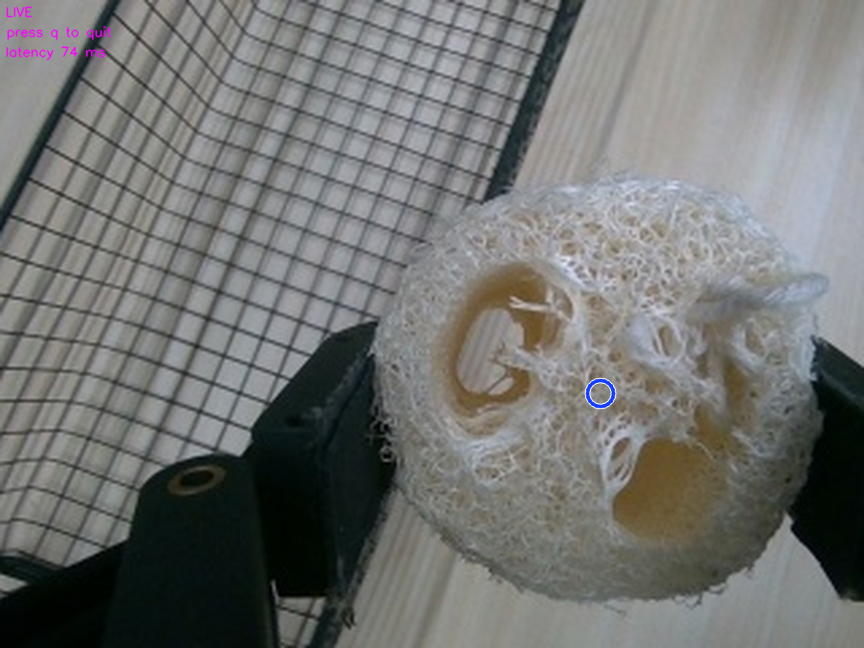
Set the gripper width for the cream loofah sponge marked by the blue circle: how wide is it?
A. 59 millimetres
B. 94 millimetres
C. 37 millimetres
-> A. 59 millimetres
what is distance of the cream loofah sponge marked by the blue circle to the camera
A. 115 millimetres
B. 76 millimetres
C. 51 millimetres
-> B. 76 millimetres
